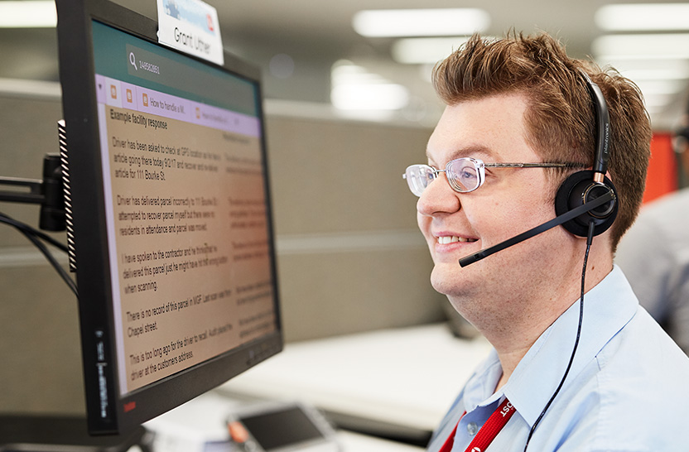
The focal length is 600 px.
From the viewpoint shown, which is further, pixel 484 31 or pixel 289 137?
pixel 289 137

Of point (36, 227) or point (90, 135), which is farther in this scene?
point (36, 227)

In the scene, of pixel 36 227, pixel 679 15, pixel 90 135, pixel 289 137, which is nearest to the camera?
pixel 90 135

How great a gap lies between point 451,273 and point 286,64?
697 cm

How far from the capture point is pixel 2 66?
2.56 metres

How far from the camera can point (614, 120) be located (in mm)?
655

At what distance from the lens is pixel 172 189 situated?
64cm

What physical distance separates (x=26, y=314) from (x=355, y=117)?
0.95 metres

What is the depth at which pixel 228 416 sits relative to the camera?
1090mm

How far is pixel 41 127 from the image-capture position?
3.62 ft

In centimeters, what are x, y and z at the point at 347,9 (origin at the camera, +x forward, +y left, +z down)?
(586, -3, -212)

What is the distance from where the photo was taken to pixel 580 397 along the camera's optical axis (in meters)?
0.54

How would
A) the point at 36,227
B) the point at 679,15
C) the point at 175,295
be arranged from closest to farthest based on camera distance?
the point at 175,295
the point at 36,227
the point at 679,15

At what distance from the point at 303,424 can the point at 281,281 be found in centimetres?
57

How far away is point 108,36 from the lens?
56 centimetres

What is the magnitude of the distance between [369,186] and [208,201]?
1052mm

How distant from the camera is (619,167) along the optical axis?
659 mm

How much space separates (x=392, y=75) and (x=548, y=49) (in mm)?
7489

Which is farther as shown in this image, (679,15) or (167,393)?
(679,15)

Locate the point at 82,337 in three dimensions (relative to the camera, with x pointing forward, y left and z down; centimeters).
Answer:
(52, 23, 10)

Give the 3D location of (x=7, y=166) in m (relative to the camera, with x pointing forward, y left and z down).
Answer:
(1.07, 0.60, -0.11)

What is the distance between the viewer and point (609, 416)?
516mm

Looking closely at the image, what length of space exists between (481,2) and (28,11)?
390 centimetres
